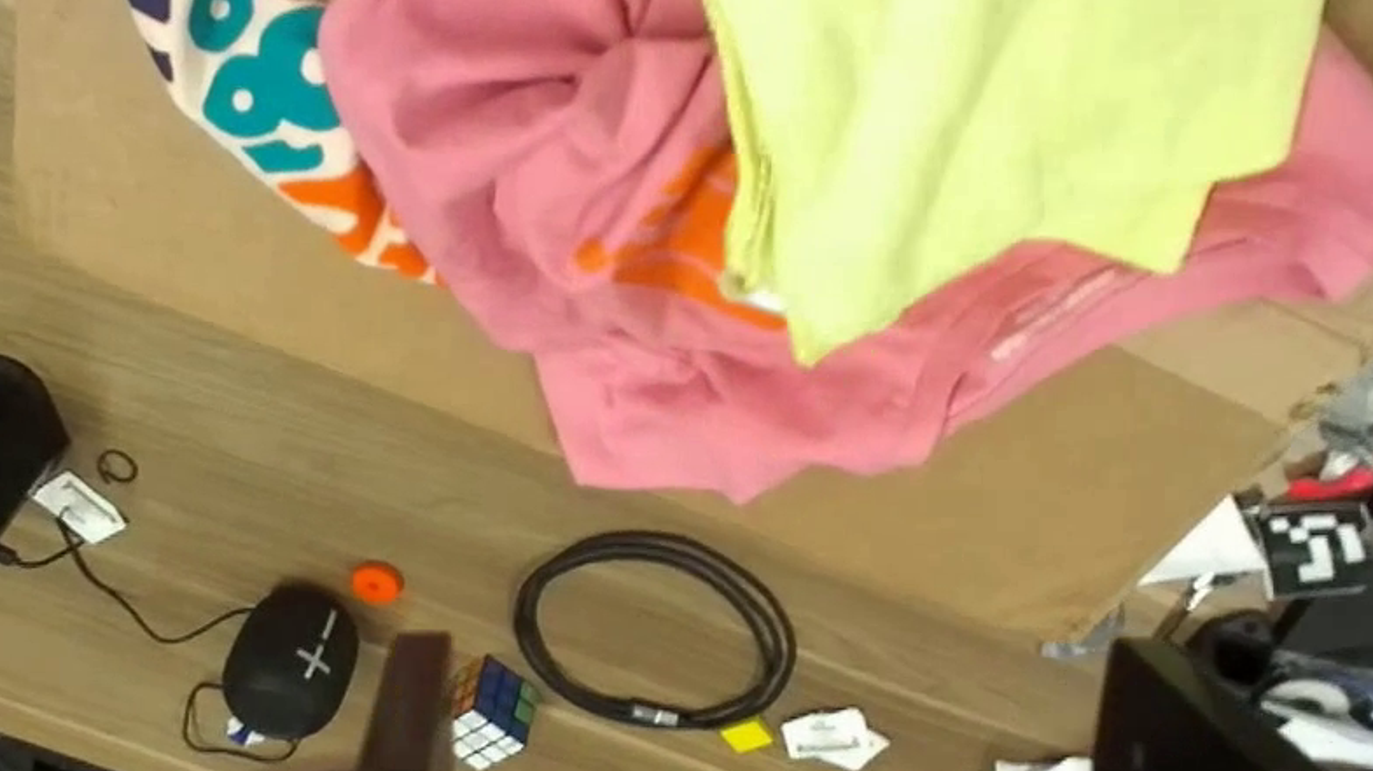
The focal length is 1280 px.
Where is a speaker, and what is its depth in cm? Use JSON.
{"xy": [284, 668], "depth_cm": 96.6}
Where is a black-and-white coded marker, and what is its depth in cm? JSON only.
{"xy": [1314, 549], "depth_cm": 78.7}
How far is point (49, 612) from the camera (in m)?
1.121
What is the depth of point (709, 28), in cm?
33.5
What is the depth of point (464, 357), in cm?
49.9
